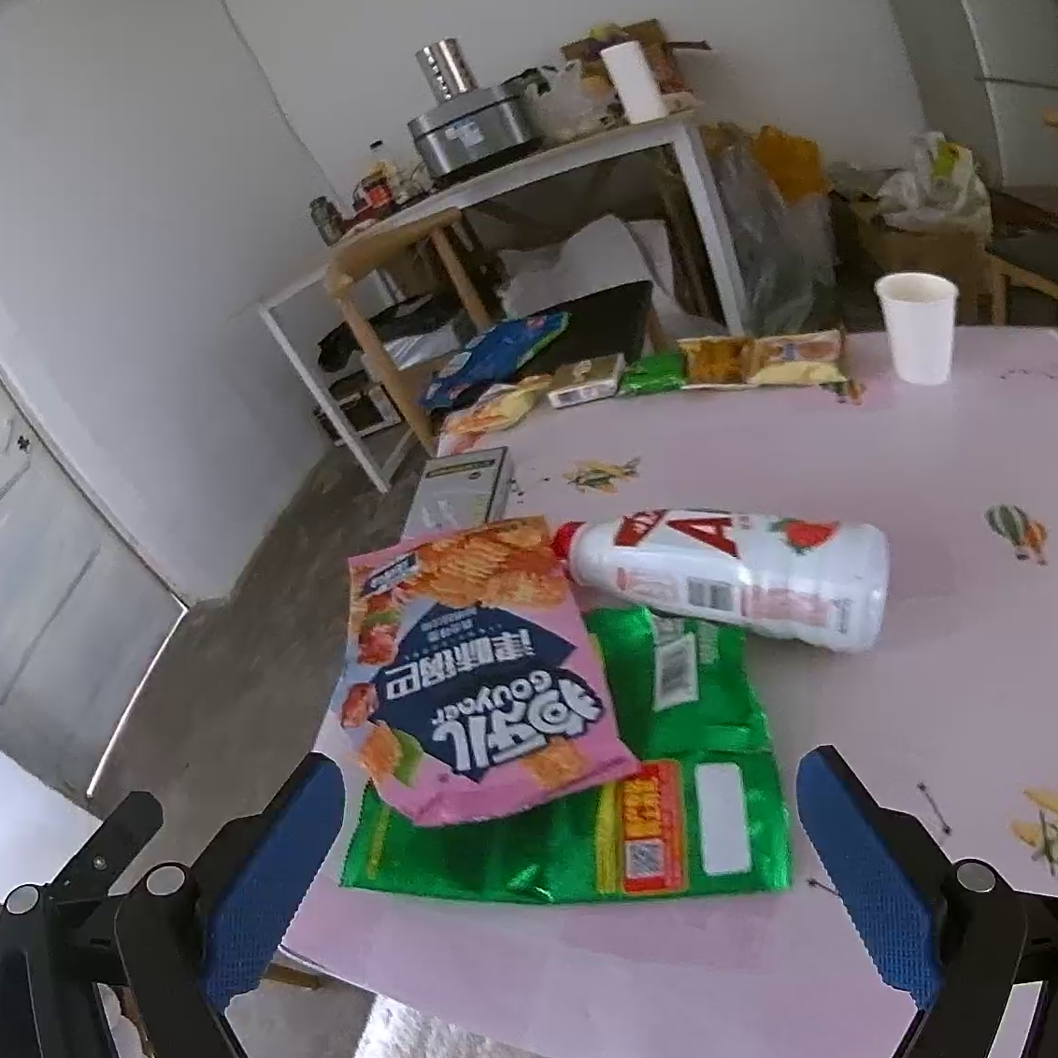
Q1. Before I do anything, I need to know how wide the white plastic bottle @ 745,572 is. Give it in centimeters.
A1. 5.6 cm.

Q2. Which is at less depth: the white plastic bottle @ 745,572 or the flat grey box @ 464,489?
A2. The white plastic bottle.

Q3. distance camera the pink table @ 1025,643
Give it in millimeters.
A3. 228 mm.

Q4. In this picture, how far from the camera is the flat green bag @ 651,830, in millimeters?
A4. 230 mm.

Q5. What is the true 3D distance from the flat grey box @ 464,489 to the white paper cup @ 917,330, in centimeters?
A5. 39.2 cm.

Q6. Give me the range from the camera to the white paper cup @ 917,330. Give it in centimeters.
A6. 35.3 cm.

